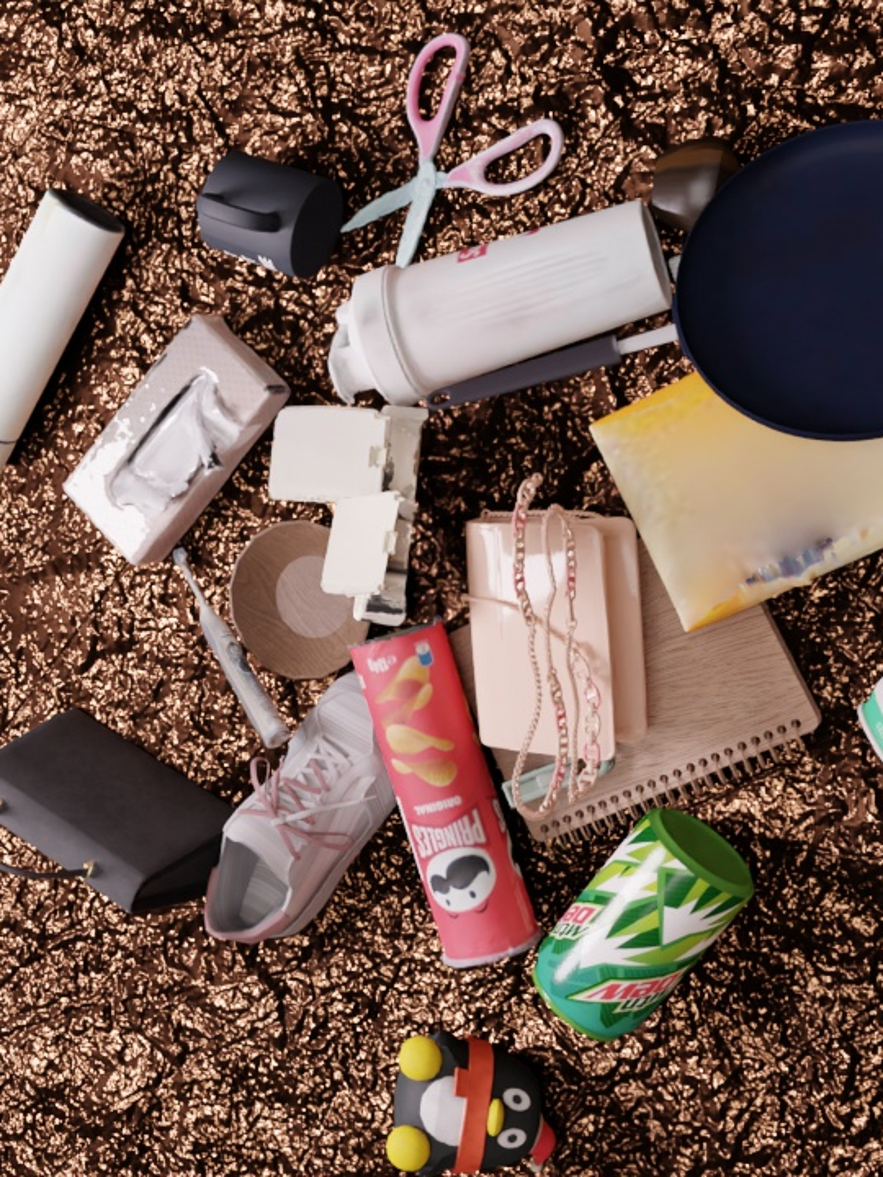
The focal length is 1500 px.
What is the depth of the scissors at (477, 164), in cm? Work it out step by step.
Edges: (538, 120), (401, 267)
Physical span parallel to the image plane ~ 13.8 cm
Span in pixels = sqrt((538 - 401)**2 + (267 - 120)**2) = 201 px
Depth = focal length * physical span / span in pixels = 1500 * 13.8 / 201 = 103.0 cm
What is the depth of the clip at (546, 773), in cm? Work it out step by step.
Edges: (521, 800), (614, 758)
Physical span parallel to the image plane ~ 6.9 cm
Span in pixels = sqrt((614 - 521)**2 + (800 - 758)**2) = 102 px
Depth = focal length * physical span / span in pixels = 1500 * 6.9 / 102 = 101.5 cm
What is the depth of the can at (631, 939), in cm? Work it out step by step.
Edges: (718, 833), (564, 1023)
Physical span parallel to the image plane ~ 16.1 cm
Span in pixels = sqrt((718 - 564)**2 + (1023 - 833)**2) = 245 px
Depth = focal length * physical span / span in pixels = 1500 * 16.1 / 245 = 98.6 cm
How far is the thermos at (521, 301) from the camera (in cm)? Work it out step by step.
Edges: (328, 358), (667, 269)
Physical span parallel to the image plane ~ 23.1 cm
Span in pixels = sqrt((667 - 328)**2 + (358 - 269)**2) = 350 px
Depth = focal length * physical span / span in pixels = 1500 * 23.1 / 350 = 99.0 cm
